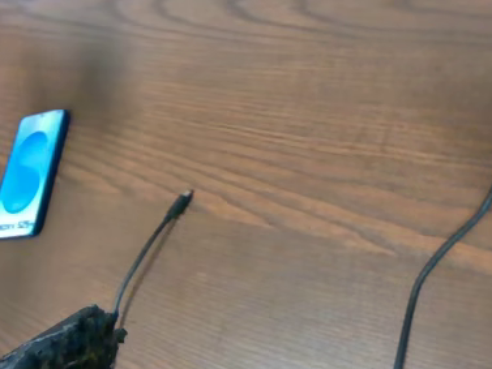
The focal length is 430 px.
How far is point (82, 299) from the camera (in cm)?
40.0
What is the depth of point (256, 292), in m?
0.346
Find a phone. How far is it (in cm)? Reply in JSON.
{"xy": [18, 211], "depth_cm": 45.9}
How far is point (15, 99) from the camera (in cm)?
55.2
